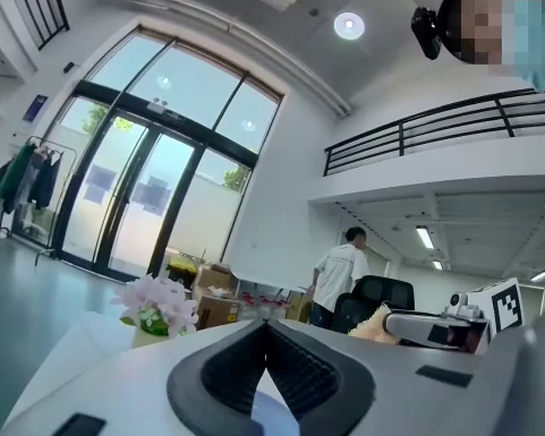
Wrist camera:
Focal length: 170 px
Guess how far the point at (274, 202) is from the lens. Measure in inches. about 111.8 in
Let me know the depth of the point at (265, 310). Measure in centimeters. about 202.7 cm
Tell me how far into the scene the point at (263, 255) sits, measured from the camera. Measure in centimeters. about 266.2 cm
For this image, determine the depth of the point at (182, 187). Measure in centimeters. about 235.9 cm
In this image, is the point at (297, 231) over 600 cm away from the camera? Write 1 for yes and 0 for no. 0
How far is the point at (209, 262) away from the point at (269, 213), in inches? about 47.9 in
